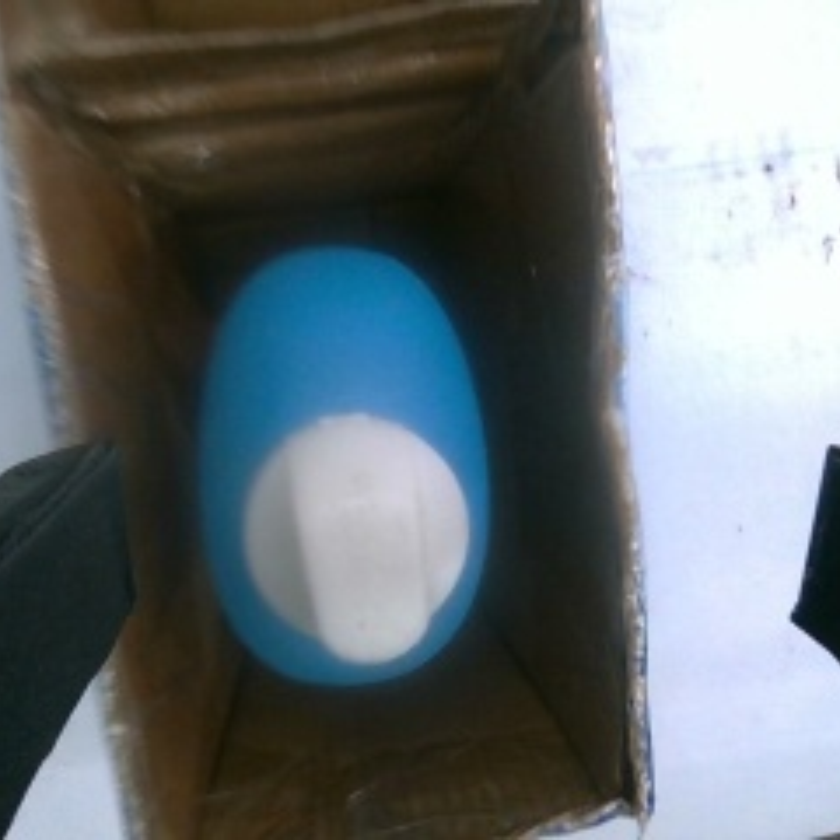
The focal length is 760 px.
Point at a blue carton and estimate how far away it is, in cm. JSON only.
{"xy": [558, 351], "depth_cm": 15.8}
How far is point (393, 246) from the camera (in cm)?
29.2
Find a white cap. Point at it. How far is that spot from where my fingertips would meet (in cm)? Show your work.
Where the fingertips would meet: pixel (453, 471), depth ~ 11.4 cm
White cap: pixel (355, 544), depth ~ 10.8 cm
Forward = object depth - fingertip depth = 10.8 - 11.4 = -0.6 cm
Right of the fingertips ~ -1.4 cm
Down from the fingertips ~ 1.0 cm
Straight-line distance = sqrt(forward**2 + right**2 + down**2) = sqrt((-0.6)**2 + (-1.4)**2 + 1.0**2) = 1.8 cm
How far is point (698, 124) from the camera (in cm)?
30.8
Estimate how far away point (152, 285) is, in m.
0.197
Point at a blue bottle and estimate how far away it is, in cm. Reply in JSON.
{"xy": [337, 376], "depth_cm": 12.3}
